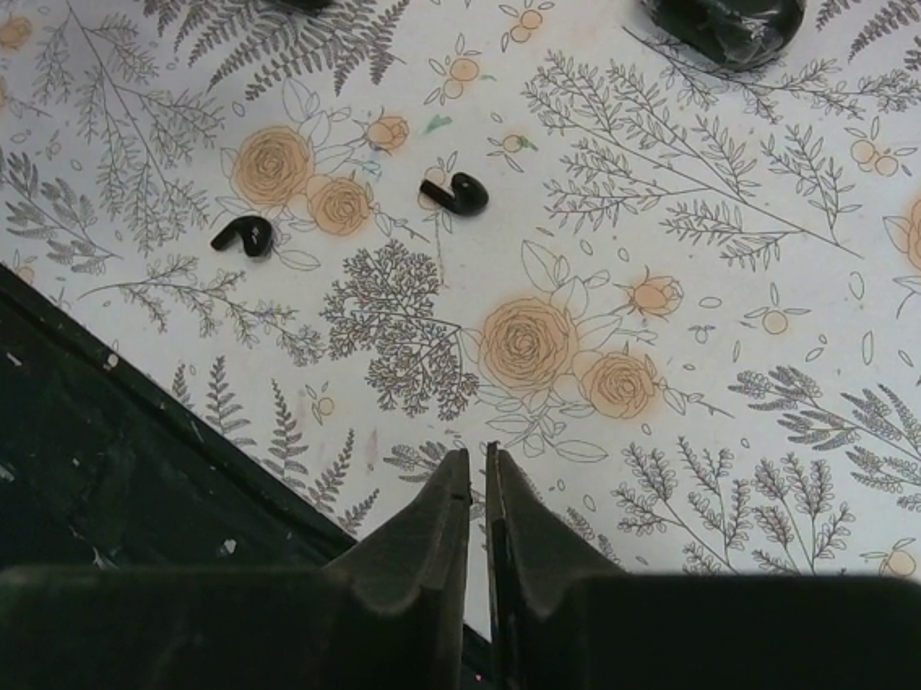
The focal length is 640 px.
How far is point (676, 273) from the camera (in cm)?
25.8
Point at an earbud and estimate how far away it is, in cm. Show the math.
Location: (470, 198)
Opposite edges: (445, 208), (467, 174)
Size in pixels = √((467 − 445)² + (208 − 174)²) = 40 px
Physical size ≈ 1.8 cm
Distance from the camera = focal length × physical size / size in pixels = 640 × 1.8 / 40 = 28.8 cm
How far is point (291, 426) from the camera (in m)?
0.279
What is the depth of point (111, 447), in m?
0.295
